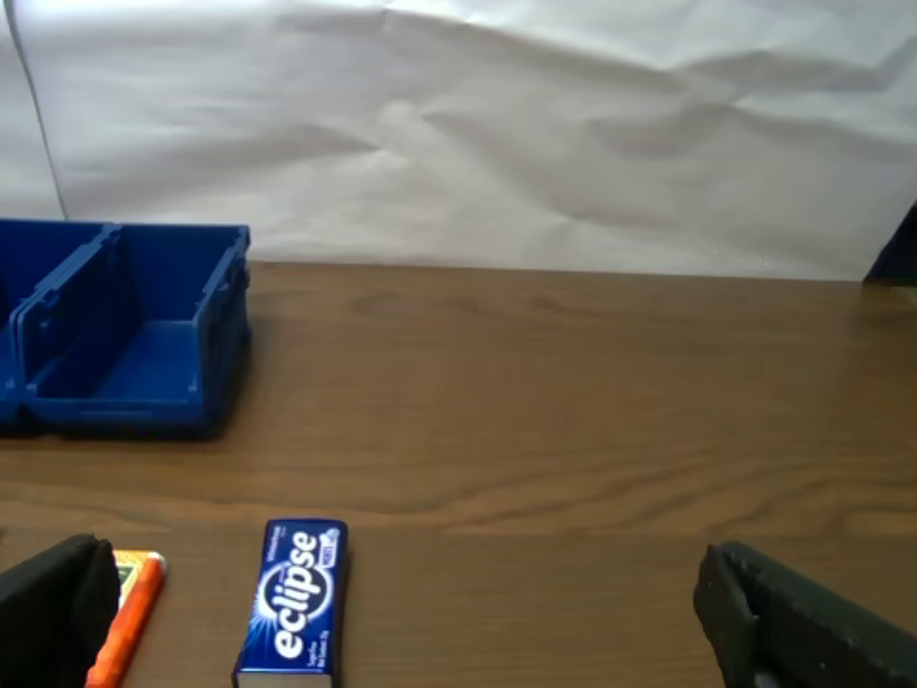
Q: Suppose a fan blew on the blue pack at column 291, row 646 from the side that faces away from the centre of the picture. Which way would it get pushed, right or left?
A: Right
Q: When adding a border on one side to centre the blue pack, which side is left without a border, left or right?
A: Right
